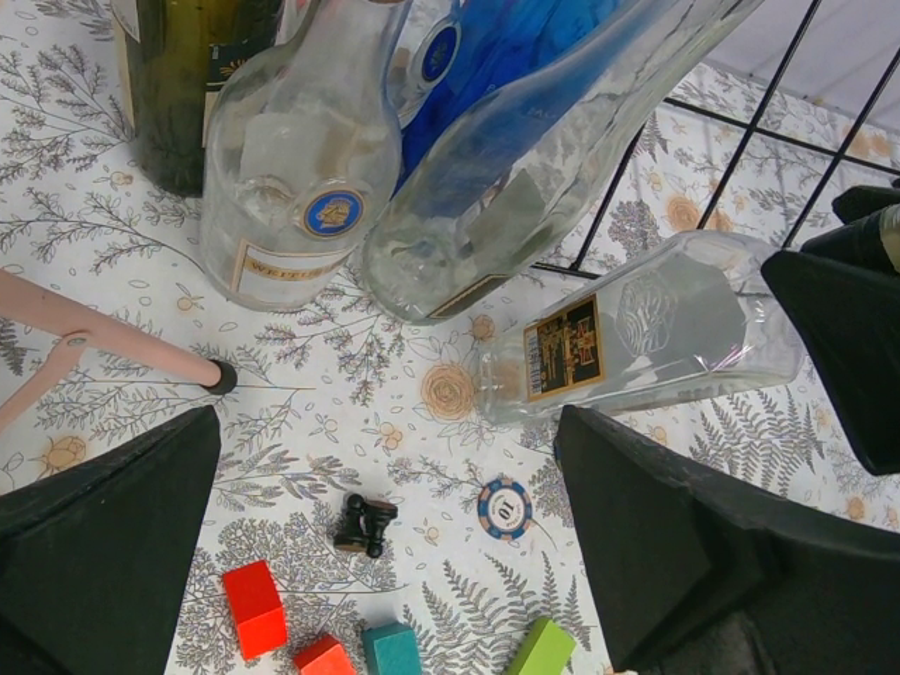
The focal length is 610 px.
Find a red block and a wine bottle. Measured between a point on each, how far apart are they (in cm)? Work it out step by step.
Red block: pixel (256, 608), depth ≈ 32.3 cm
Wine bottle: pixel (186, 38), depth ≈ 25.4 cm
Difference across the image ≈ 27.1 cm
Depth difference = 32.3 - 25.4 = 6.9 cm
Distance = √(difference across the image² + depth difference²) = √(27.1² + 6.9²) = 28.0 cm
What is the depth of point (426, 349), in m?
0.42
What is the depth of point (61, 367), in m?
0.22
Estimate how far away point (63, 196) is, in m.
0.36
